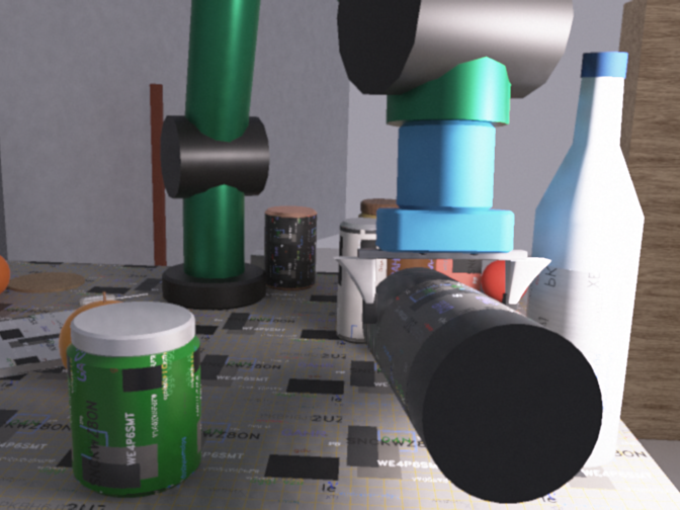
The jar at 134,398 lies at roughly 45.9 centimetres from the camera.
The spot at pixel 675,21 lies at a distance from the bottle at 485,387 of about 218.3 centimetres.
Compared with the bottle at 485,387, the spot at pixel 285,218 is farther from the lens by 63.7 centimetres.
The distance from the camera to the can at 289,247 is 98.6 centimetres.
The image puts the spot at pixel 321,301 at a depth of 95.9 centimetres.
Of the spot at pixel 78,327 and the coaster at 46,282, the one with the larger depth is the coaster at 46,282.
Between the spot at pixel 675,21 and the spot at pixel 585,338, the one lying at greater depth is the spot at pixel 675,21.
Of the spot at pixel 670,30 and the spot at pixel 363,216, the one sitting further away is the spot at pixel 670,30.
